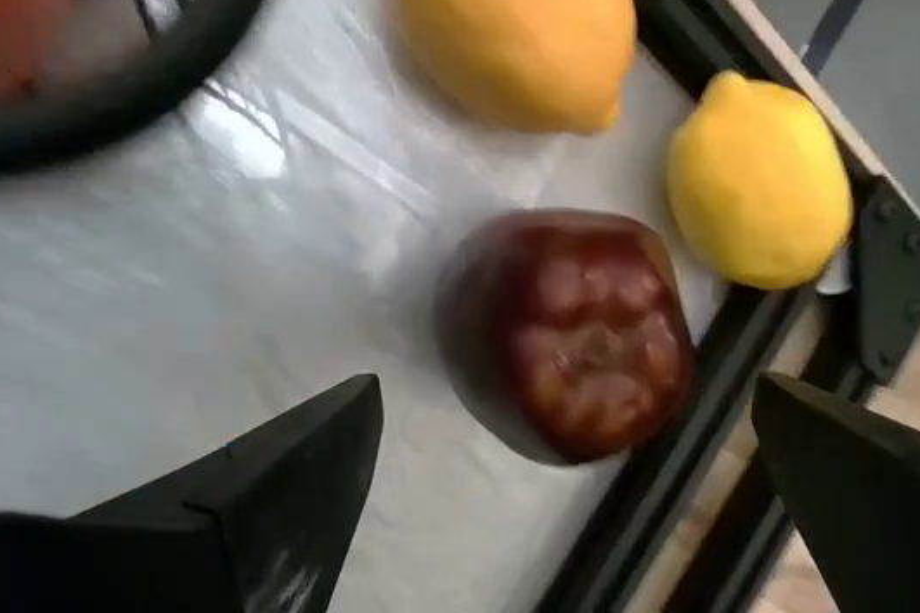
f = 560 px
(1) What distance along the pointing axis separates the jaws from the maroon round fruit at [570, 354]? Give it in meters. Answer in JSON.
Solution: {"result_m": 0.007}
